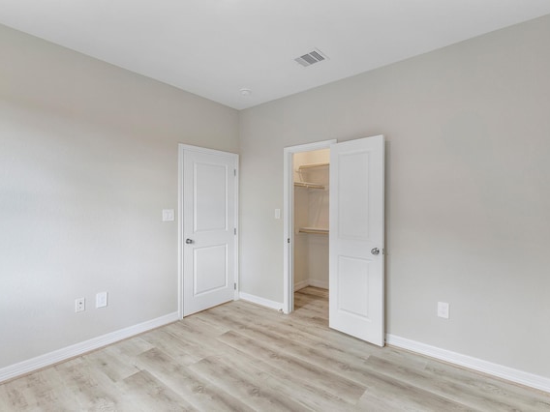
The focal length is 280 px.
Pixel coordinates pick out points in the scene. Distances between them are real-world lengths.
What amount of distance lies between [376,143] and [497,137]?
910mm

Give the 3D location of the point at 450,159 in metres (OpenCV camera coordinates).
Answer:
(1.50, -0.40, 2.35)

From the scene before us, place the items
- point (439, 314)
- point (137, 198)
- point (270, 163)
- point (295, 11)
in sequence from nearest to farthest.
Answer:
point (295, 11)
point (439, 314)
point (137, 198)
point (270, 163)

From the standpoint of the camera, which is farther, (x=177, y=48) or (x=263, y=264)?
(x=263, y=264)

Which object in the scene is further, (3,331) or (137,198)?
(137,198)

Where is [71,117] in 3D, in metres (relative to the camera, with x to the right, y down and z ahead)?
(-1.82, -0.79, 2.47)

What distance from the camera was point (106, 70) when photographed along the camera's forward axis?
270 cm

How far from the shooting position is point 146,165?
9.81 ft

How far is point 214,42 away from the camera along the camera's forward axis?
2356mm

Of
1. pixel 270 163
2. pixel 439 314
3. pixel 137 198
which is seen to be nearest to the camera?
pixel 439 314

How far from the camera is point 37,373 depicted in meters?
2.21

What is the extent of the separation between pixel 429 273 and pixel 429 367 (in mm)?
768

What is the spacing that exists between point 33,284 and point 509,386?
380 centimetres

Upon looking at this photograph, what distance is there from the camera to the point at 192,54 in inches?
101

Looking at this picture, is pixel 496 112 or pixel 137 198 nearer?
pixel 496 112

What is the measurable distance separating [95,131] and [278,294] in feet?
8.98

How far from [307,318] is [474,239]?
1968 mm

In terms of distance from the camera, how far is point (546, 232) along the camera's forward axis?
1971mm

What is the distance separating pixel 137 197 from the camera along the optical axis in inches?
115

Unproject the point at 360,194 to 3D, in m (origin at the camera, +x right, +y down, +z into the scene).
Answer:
(0.86, -0.11, 2.75)

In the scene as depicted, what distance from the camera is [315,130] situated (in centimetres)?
325

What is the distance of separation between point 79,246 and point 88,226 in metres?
0.19

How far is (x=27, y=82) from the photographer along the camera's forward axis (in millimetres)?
2254
